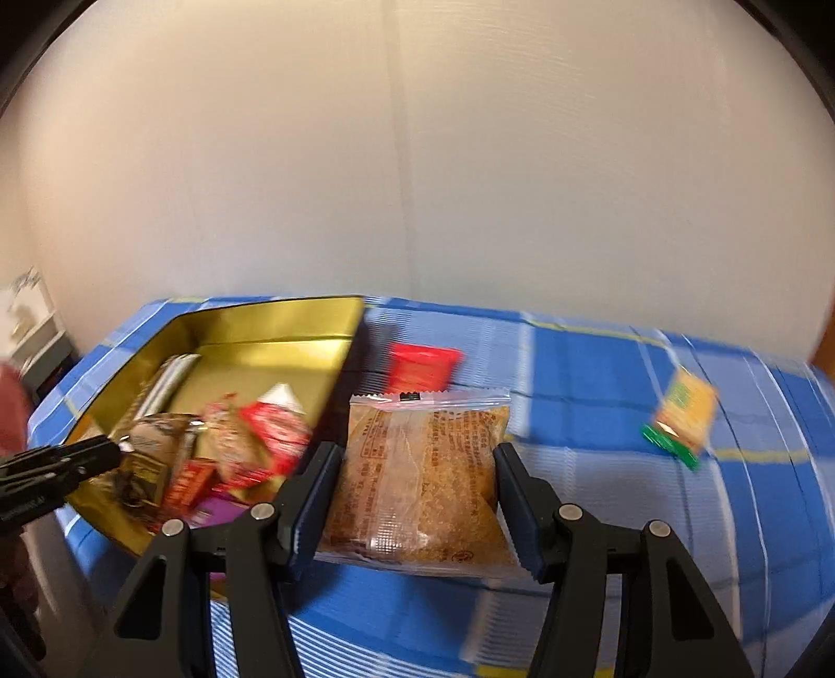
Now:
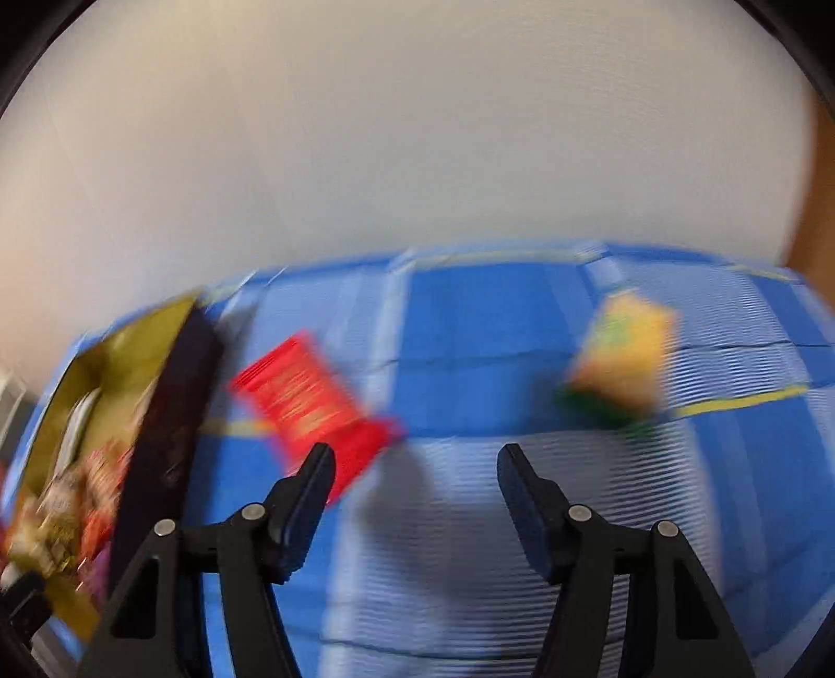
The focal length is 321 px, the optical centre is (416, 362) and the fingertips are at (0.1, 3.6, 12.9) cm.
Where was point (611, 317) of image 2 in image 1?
[678, 386]
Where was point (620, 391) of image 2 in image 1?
[682, 436]
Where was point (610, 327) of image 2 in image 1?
[677, 392]
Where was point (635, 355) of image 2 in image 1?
[693, 413]
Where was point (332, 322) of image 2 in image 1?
[474, 352]
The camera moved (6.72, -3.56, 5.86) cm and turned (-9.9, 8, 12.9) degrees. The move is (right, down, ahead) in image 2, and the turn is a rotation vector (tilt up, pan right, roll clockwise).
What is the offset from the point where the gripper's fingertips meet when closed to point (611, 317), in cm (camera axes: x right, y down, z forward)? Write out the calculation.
Same point in image 1: (678, 386)
Lens distortion: too large to triangulate
Depth by eye ≈ 16.5 cm
Right of the camera ≈ 11.7 cm
Down from the camera ≈ -2.7 cm
Offset = (right, down, depth) − fingertips = (11.7, -2.7, 16.5) − (0.1, 3.6, 12.9) = (11.6, -6.3, 3.6) cm
If I closed now, would that point be between the fingertips? no
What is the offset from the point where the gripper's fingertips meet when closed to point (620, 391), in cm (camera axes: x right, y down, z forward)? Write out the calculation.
Same point in image 1: (682, 436)
Lens distortion: large, but it mostly cancels out here
Without the rotation = (682, 436) rotated by (9.9, -8, -12.9) degrees = (615, 326)
Disparity in y = 326 − 391 = -65 px
Pixels from centre = 326 − 362 = -36 px
Depth = (focal length × move down − pixels from centre × move ahead) / disparity = (321 × (-3.56) − (-36) × 5.86) / (-65) = (-1142.76 − (-210.96)) / (-65) = -931.8 / (-65) = 14.3 cm
Right of the camera ≈ 10.7 cm
Down from the camera ≈ 1.5 cm
Offset = (right, down, depth) − fingertips = (10.7, 1.5, 14.3) − (0.1, 3.6, 12.9) = (10.6, -2.1, 1.4) cm
If I closed now, would that point be between the fingertips? no
